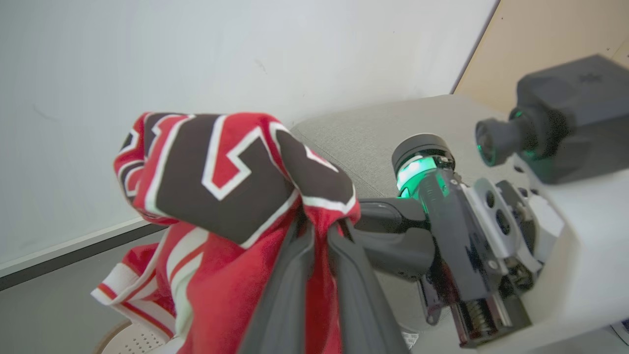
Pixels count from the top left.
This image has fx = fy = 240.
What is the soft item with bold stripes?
A piece of fabric, possibly a garment

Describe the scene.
A dark gripper holds up a bunched red, black and white cloth in front of a plain pale wall. To the right is robot hardware with a glowing green light and a dark boxy device with a lens. A grey surface lies behind them, and part of a pale object with small holes shows at the bottom left.

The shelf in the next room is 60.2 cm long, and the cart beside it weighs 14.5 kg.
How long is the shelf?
60.2 cm

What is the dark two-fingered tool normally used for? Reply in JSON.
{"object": "robot gripper", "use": "grasping and holding objects"}

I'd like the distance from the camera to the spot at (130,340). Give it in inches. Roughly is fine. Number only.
15

